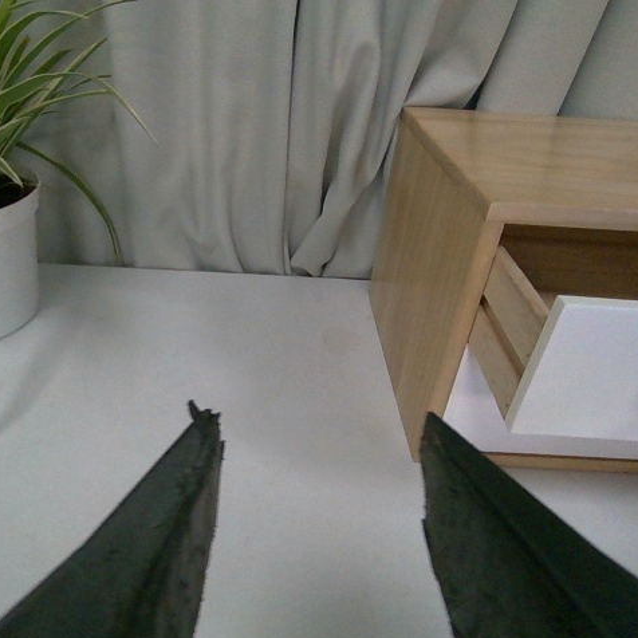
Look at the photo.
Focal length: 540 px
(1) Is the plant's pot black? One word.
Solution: White
(2) Determine the left-right offset of the drawer @ 613,369 from the fingertips. Answer in centimeters. Positive means right.
Solution: +15.2
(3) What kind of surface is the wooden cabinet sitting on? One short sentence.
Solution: It's sitting on a plain white, flat surface.
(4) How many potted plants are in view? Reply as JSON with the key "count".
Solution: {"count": 1}
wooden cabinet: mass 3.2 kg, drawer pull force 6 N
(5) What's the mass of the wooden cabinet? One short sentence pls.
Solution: The wooden cabinet's mass is 3.2 kg.
